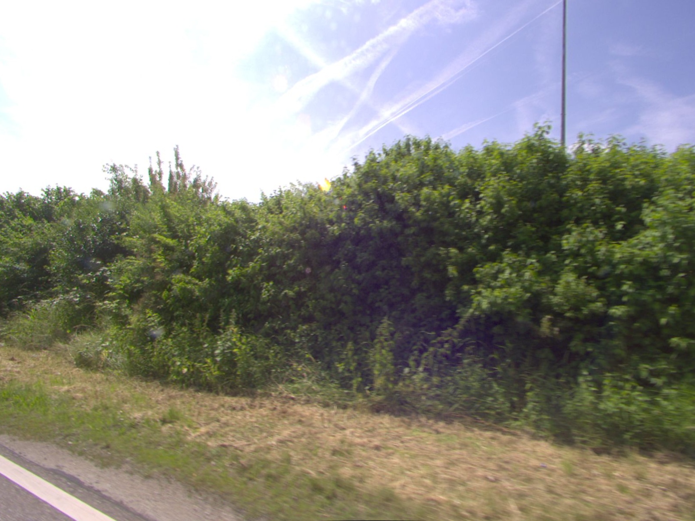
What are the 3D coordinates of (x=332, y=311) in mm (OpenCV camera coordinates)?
(-230, 804, 6949)

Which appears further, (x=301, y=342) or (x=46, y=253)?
(x=46, y=253)

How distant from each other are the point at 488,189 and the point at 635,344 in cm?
294

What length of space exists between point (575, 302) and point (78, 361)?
31.4 ft

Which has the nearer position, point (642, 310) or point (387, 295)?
point (642, 310)

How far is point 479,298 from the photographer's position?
512cm

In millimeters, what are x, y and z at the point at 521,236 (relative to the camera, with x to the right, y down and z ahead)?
(2348, -315, 5635)

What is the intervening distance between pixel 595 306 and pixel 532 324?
0.88m

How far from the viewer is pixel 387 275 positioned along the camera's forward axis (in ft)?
21.8

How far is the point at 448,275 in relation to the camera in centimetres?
621

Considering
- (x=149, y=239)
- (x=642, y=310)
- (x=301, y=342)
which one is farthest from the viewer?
(x=149, y=239)

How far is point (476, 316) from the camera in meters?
5.15

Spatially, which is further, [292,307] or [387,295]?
[292,307]

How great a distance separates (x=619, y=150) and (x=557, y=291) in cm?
210

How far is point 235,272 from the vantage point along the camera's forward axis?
7460 millimetres

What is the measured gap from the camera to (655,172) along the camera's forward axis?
543 centimetres

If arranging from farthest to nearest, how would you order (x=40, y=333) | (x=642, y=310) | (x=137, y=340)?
(x=40, y=333) > (x=137, y=340) > (x=642, y=310)

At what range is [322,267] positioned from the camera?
24.0 feet

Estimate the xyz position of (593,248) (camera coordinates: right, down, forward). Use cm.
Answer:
(293, -14, 493)

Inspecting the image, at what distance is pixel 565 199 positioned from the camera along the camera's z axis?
6.00 meters

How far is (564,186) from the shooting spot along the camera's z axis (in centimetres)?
576

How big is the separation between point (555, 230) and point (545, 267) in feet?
2.05

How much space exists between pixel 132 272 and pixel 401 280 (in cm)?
671
